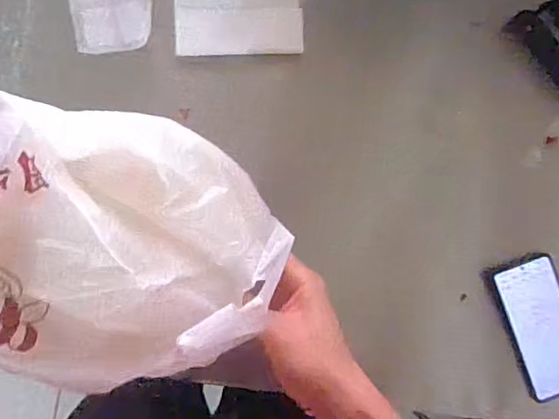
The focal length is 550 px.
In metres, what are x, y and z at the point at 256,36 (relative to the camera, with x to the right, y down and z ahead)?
(-0.027, -0.200, 0.617)

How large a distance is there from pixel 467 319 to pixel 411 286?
0.075 meters

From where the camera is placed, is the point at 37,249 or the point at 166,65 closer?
the point at 37,249

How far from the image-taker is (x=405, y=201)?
0.693m

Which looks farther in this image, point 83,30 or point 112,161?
point 83,30

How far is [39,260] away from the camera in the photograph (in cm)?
34.2

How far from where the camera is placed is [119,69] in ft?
2.042

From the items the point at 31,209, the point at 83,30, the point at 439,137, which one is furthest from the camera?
the point at 439,137

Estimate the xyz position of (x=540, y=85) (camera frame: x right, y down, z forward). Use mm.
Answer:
(319, -151, 649)

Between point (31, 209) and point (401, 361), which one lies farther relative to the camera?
point (401, 361)

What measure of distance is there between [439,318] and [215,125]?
35.9 cm

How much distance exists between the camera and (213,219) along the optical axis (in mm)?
380

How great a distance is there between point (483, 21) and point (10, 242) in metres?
0.581

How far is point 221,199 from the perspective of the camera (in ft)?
1.255

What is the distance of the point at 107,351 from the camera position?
14.52 inches

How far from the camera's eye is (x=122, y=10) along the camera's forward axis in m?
0.609

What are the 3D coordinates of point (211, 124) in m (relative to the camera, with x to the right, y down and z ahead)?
(-0.079, -0.100, 0.635)

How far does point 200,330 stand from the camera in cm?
35.9

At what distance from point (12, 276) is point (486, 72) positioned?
56.1cm

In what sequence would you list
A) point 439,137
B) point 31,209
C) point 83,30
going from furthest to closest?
1. point 439,137
2. point 83,30
3. point 31,209

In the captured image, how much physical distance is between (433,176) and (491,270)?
12.9cm

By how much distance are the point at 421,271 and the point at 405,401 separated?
0.537 feet

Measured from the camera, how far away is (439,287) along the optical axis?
0.679 metres
